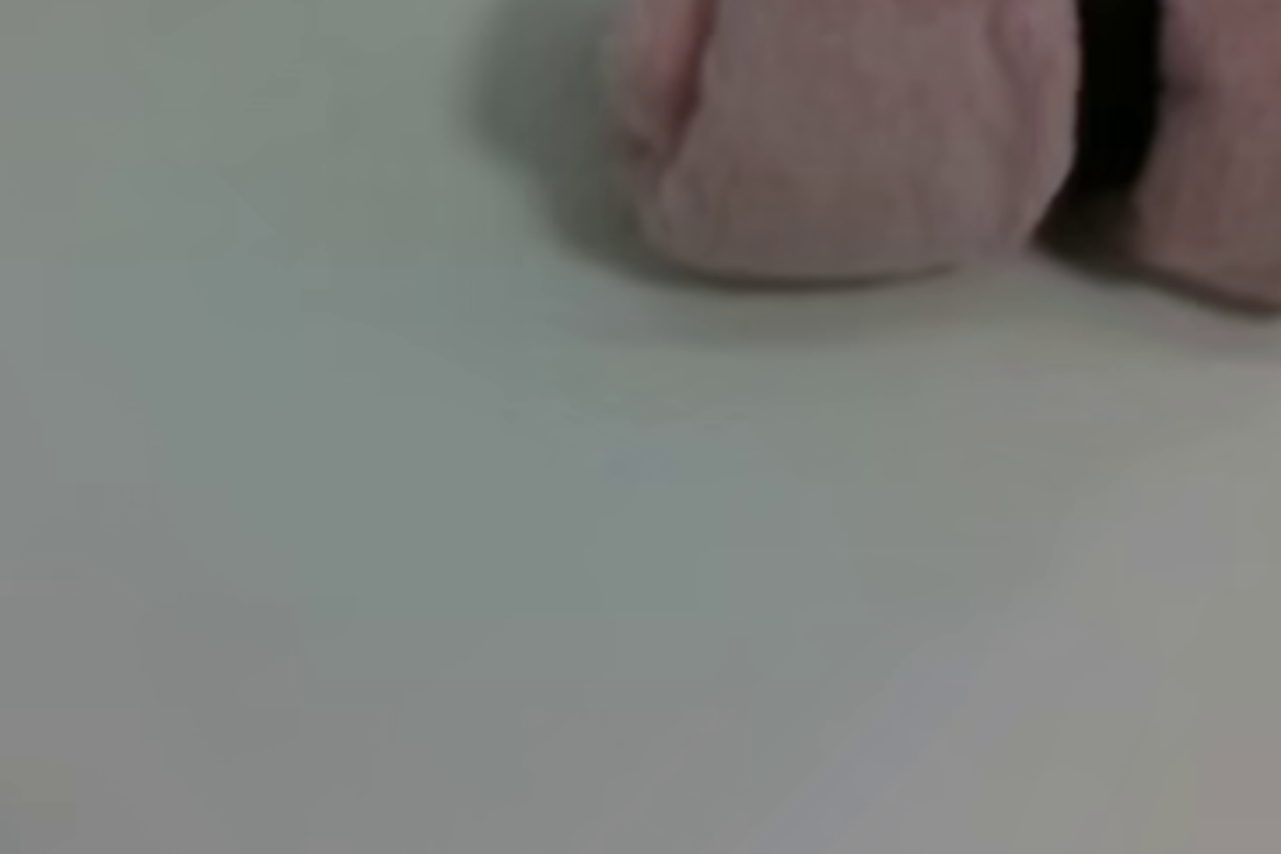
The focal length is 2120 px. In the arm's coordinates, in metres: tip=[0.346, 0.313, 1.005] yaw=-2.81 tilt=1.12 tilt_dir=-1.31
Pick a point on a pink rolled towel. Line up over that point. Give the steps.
Pink rolled towel: pixel (1030, 47)
Spot straight below the gripper: below the picture
Error right in the picture ≈ 0.127 m
Error up in the picture ≈ 0.260 m
Picture right, in the arm's axes = (cos(yaw), sin(yaw)) = (cos(-2.81), sin(-2.81)) = (-0.946, -0.326)
Picture up, in the arm's axes = (-sin(yaw), cos(yaw)) = (0.326, -0.946)
Move = error right × picture right + error up × picture up = 0.127 × (-0.946, -0.326) + 0.260 × (0.326, -0.946) = (-0.035, -0.287) m
Target = tip + move = (0.346, 0.313) + (-0.035, -0.287) = (0.311, 0.026) m
Distance to move = √((-0.035)² + (-0.287)²) = 0.289 m
Lined up before the move (within 0.02 m)? 0.289 ≥ 0.02, so no
